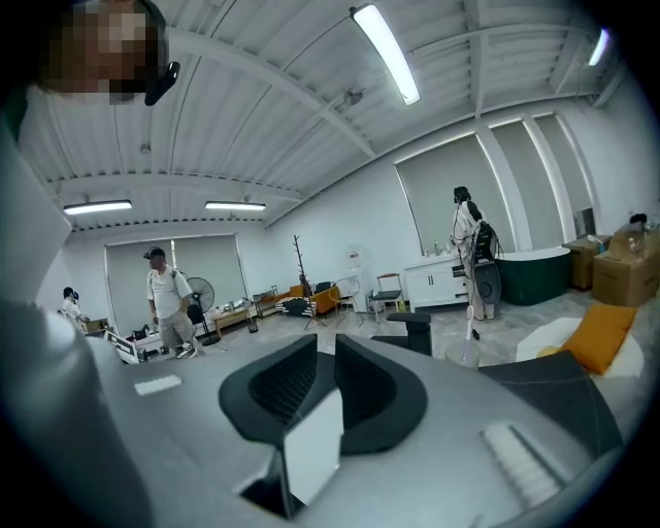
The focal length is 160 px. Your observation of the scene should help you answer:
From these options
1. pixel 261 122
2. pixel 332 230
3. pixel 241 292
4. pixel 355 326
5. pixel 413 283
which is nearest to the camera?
pixel 261 122

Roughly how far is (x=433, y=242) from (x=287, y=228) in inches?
133.74

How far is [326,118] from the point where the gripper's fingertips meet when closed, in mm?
2053

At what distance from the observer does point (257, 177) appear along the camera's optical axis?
7.982 ft

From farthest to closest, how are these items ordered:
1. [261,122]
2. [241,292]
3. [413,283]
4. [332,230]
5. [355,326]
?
[241,292]
[332,230]
[355,326]
[413,283]
[261,122]

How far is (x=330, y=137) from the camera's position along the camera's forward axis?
6.395 ft

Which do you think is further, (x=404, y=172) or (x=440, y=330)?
(x=404, y=172)

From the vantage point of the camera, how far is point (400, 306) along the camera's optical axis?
2.099 metres

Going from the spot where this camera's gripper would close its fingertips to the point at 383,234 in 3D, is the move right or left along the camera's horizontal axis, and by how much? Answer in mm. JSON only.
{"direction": "right", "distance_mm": 1058}

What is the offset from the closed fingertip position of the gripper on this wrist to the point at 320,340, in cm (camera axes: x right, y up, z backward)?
(-4.7, -112.9, -196.0)

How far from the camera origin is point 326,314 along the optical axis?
3.123m

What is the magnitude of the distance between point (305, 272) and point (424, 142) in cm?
366.1

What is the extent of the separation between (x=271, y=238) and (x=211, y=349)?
3298 millimetres

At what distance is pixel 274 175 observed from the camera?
2.547 metres

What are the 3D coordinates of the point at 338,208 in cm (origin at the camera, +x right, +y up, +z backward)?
(30.4, 101.7, -313.1)

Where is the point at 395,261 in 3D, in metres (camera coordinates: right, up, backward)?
(1.243, -0.060, -2.570)

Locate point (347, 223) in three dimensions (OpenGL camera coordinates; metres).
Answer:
(0.459, 0.695, -3.054)

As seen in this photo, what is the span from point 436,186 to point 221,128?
3.061 meters

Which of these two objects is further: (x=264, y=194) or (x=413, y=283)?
(x=264, y=194)

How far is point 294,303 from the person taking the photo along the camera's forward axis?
3.319 metres

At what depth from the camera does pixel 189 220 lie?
299.7 cm

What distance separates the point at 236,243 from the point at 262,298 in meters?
1.679

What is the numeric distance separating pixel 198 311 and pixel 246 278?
5.101 feet

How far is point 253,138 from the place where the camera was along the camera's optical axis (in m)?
1.598

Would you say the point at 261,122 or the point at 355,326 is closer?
the point at 261,122

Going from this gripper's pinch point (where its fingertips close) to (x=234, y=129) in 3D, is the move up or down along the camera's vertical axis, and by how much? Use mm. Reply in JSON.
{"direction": "up", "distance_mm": 1549}

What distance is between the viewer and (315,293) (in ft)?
11.513
